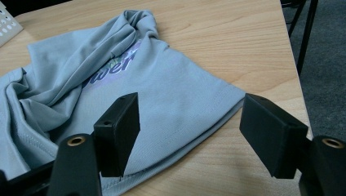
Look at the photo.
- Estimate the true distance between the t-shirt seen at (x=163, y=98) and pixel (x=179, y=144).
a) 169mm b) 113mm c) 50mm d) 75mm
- c) 50mm
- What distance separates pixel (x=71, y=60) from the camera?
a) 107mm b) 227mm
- b) 227mm
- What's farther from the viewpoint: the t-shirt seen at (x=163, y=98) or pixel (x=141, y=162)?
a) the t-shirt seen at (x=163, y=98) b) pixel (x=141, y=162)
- a) the t-shirt seen at (x=163, y=98)
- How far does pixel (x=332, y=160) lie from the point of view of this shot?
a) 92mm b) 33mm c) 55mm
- c) 55mm
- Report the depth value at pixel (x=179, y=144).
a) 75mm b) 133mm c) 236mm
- b) 133mm
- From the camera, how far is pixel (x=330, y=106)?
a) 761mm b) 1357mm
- a) 761mm
